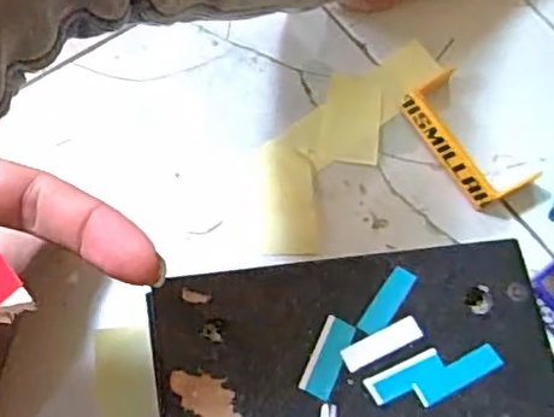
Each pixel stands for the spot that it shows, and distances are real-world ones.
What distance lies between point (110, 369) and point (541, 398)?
0.26 meters

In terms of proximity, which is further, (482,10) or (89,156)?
(482,10)

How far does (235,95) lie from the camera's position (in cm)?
56.7

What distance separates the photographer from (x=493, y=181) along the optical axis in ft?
1.84

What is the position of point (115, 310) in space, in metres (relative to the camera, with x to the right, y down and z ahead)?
(-0.115, 0.072, 0.489)

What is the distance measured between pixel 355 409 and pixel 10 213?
22.7 cm

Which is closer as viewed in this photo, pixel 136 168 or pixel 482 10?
pixel 136 168

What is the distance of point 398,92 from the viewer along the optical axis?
1.910ft

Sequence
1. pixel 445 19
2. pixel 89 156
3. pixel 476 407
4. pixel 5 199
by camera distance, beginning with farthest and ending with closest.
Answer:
1. pixel 445 19
2. pixel 89 156
3. pixel 476 407
4. pixel 5 199

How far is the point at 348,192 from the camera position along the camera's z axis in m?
0.55

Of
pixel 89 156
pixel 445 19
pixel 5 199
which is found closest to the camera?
pixel 5 199

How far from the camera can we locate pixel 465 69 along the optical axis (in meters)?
0.60

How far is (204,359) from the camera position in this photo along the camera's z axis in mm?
363

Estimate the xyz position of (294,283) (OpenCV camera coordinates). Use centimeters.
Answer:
(0.8, 4.0, 38.6)

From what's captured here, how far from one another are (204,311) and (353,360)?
0.08 m

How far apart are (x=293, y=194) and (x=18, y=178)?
354mm

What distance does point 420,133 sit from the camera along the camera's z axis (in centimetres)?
56.5

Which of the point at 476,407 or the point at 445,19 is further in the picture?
the point at 445,19

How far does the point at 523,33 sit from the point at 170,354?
0.43m

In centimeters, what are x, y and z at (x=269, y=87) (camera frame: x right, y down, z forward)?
(-0.7, -9.9, 57.3)

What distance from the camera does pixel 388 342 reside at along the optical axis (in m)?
0.38

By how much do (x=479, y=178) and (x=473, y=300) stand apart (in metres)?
0.18

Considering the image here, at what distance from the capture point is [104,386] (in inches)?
18.58
